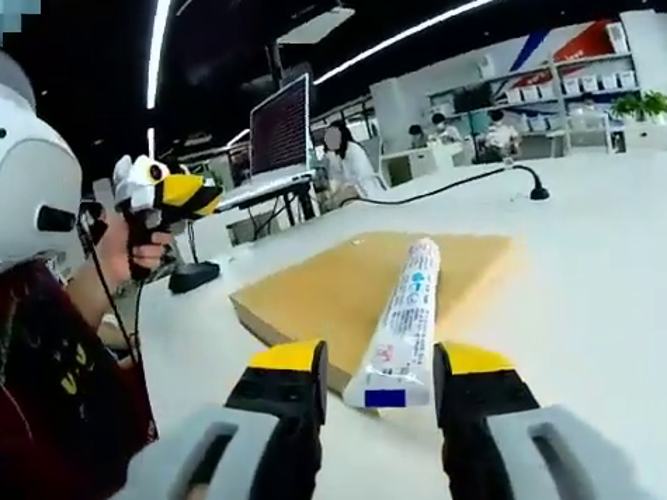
### I need to know if the board at 334,290 is closer than 54 cm to the camera.
yes

### I need to know if the spot at pixel 559,167 is closer than 120 cm to the camera.
yes

### I need to know if the spot at pixel 201,333 is closer than 80 cm to the camera.
yes

### I need to know if the spot at pixel 556,349 is closer than 11 cm to the camera.
no

